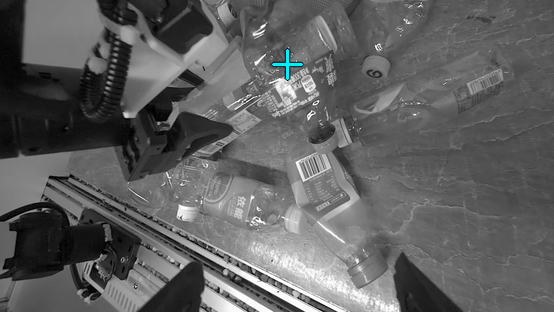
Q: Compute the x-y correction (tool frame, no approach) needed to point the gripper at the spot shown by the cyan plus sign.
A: 0.7 centimetres to the left; 5.8 centimetres up
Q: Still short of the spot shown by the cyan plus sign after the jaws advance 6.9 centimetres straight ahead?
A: Yep
